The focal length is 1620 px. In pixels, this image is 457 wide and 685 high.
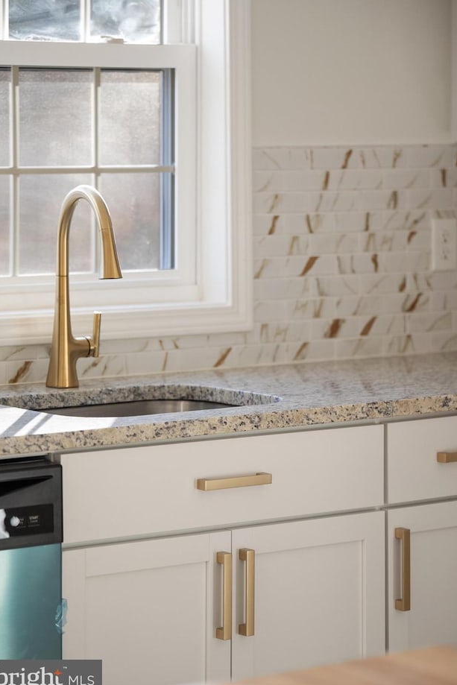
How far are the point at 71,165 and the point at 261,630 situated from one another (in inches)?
58.6

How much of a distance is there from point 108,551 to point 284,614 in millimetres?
474

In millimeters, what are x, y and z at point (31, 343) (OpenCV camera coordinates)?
(-482, 2, 3954)

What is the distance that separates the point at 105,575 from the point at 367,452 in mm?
667

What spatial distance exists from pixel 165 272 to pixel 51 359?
0.69 meters

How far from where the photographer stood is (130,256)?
4375 millimetres

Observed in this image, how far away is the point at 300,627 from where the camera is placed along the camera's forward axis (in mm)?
3362

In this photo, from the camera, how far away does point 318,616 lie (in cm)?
339

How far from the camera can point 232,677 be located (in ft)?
10.7

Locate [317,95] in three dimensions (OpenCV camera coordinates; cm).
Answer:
(24, -67, 439)

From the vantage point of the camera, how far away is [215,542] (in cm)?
320

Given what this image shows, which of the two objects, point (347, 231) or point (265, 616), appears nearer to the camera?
point (265, 616)

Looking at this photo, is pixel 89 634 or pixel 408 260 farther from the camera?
pixel 408 260

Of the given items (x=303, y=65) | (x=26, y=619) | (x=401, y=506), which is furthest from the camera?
(x=303, y=65)

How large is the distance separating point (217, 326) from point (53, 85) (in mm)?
759

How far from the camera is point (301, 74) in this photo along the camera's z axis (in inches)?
172

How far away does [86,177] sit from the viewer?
14.0ft

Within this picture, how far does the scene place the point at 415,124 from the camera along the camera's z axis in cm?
459

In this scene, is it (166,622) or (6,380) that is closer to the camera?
(166,622)

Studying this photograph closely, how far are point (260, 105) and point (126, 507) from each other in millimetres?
1568

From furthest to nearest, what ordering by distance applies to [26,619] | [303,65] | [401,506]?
[303,65] → [401,506] → [26,619]

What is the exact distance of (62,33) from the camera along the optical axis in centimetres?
417

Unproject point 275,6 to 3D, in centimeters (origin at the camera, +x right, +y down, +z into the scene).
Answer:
(12, -89, 429)
